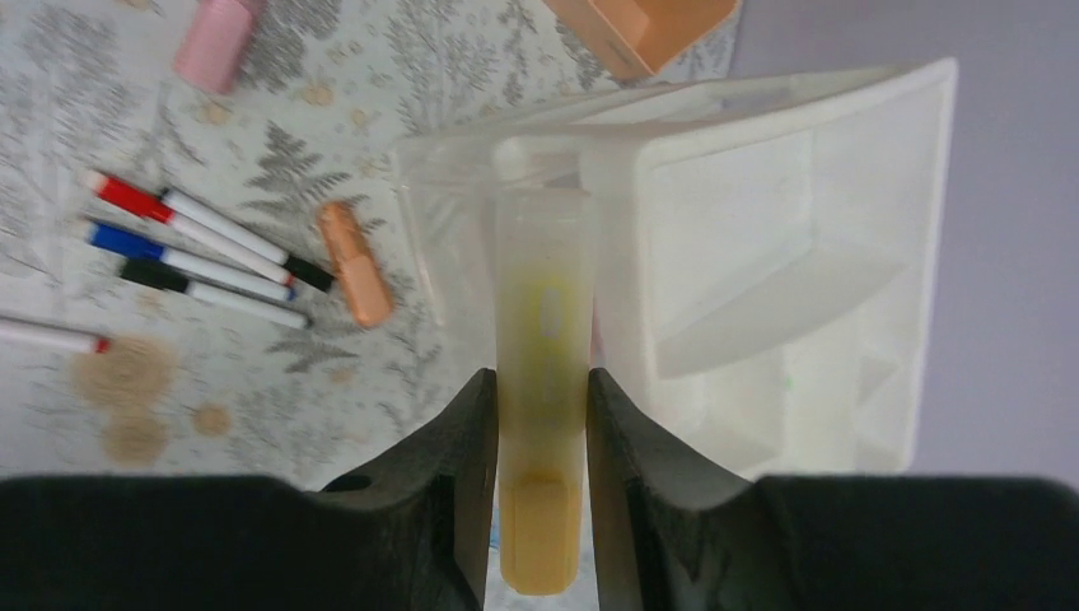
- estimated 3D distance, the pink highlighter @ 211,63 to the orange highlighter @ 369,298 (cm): 15.8
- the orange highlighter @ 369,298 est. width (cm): 2.7
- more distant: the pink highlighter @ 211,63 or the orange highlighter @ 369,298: orange highlighter
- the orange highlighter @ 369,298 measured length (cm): 8.4
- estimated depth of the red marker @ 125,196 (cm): 27.8
